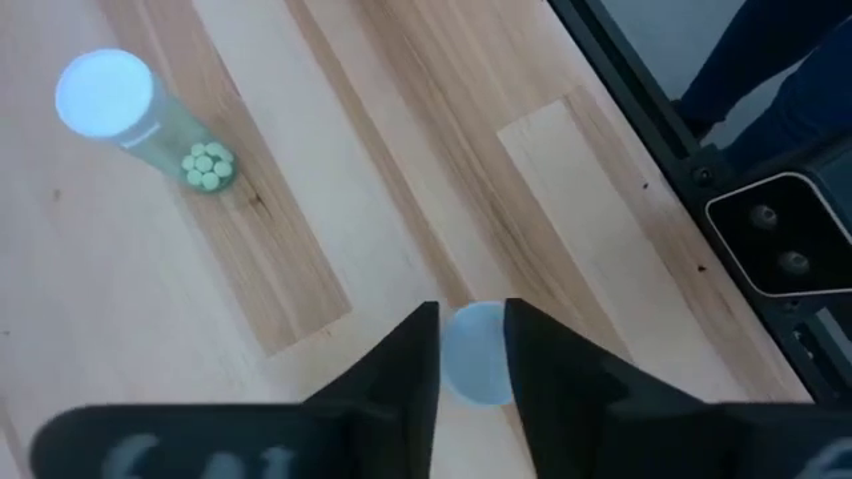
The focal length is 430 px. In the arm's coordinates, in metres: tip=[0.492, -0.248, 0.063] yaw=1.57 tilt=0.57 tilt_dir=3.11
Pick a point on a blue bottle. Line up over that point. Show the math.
Blue bottle: at (475, 351)
Going straight down, the gripper lands at: (469, 319)
Error right in the picture ≈ 0.001 m
Error up in the picture ≈ -0.008 m
Picture right, in the arm's axes = (cos(yaw), sin(yaw)) = (cos(1.57), sin(1.57)) = (0.001, 1.000)
Picture up, in the arm's axes = (-sin(yaw), cos(yaw)) = (-1.000, 0.001)
Move = error right * picture right + error up * picture up = 0.001 * (0.001, 1.000) + (-0.008) * (-1.000, 0.001) = (0.008, 0.001) m
New position = tip + move = (0.492, -0.248) + (0.008, 0.001) = (0.500, -0.247) m
Length of the move = sqrt(0.008^2 + 0.001^2) = 0.008 m
Lined up before the move (within 0.02 m)? 0.008 < 0.02, so yes
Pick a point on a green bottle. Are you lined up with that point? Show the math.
Green bottle: at (127, 112)
Going straight down, the gripper lands at: (469, 319)
Error right in the picture ≈ -0.095 m
Error up in the picture ≈ 0.056 m
Picture right, in the arm's axes = (cos(yaw), sin(yaw)) = (cos(1.57), sin(1.57)) = (0.001, 1.000)
Picture up, in the arm's axes = (-sin(yaw), cos(yaw)) = (-1.000, 0.001)
Move = error right * picture right + error up * picture up = -0.095 * (0.001, 1.000) + 0.056 * (-1.000, 0.001) = (-0.056, -0.095) m
New position = tip + move = (0.492, -0.248) + (-0.056, -0.095) = (0.436, -0.343) m
Length of the move = sqrt((-0.056)^2 + (-0.095)^2) = 0.110 m
Lined up (within 0.02 m)? 0.110 >= 0.02, so no
